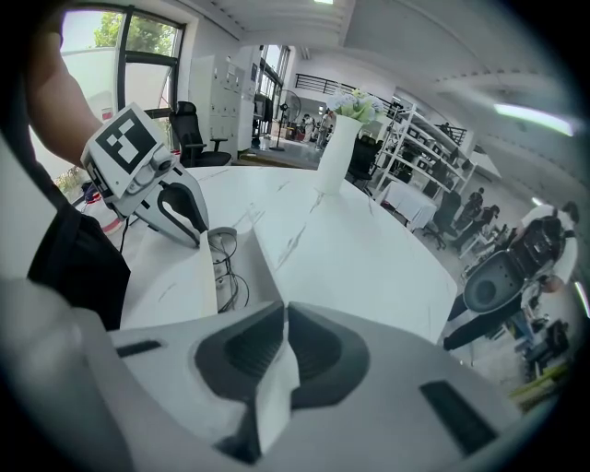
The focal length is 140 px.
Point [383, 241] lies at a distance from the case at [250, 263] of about 0.32 m.
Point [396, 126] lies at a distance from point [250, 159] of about 3.04 m.
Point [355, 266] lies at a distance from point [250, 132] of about 3.42 m.
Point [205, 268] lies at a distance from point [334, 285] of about 0.18 m.
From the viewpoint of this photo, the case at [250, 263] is 0.19 m away.
